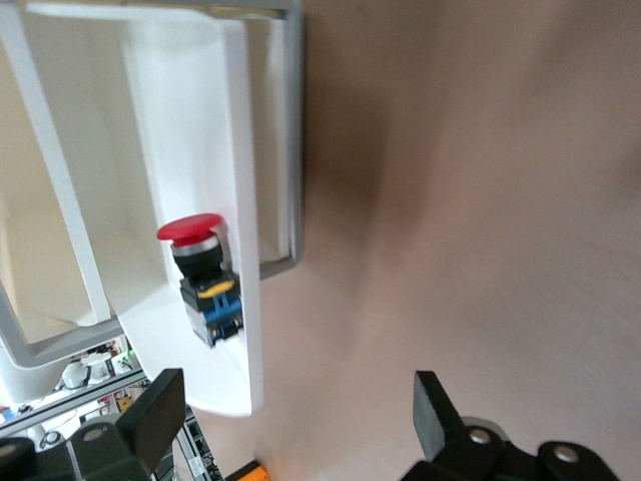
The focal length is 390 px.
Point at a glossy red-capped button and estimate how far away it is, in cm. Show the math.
Pixel: (187, 230)
Edges: (157, 238), (220, 223)
Size in pixels = √((220 − 157)² + (238 − 223)²) = 65 px
Real size ≈ 4.6 cm
Distance from the camera = focal length × real size ÷ size in pixels = 390 × 4.6 ÷ 65 = 27.6 cm
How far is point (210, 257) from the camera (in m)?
0.292
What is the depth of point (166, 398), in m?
0.135
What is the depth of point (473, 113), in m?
0.246
